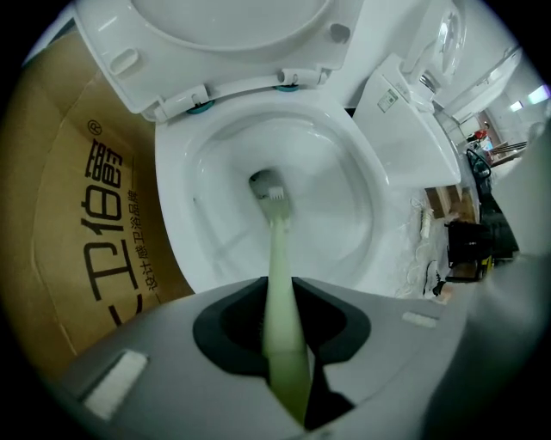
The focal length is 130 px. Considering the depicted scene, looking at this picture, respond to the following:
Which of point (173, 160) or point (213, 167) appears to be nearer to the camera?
point (173, 160)

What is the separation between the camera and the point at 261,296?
0.09 metres

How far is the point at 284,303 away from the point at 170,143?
0.26 meters

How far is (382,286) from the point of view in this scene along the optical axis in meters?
0.15

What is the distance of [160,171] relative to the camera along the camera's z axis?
143 millimetres

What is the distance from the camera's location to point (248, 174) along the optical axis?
0.32 meters

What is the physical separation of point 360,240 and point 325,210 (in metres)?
0.10

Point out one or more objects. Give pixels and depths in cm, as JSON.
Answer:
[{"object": "brush", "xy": [277, 246], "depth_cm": 14.6}]

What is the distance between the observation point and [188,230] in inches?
5.58

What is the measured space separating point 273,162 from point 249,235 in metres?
0.20

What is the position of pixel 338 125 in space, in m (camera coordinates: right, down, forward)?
(0.110, -0.165, 0.194)

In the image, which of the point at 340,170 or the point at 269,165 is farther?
the point at 269,165

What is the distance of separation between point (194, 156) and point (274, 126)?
171 millimetres

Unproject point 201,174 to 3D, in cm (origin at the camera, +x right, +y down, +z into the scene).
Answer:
(-12.8, -7.3, 19.7)

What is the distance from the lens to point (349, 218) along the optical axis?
239 millimetres

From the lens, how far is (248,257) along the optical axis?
23.2 centimetres

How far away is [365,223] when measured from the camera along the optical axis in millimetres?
207

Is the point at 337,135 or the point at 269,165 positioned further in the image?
the point at 269,165
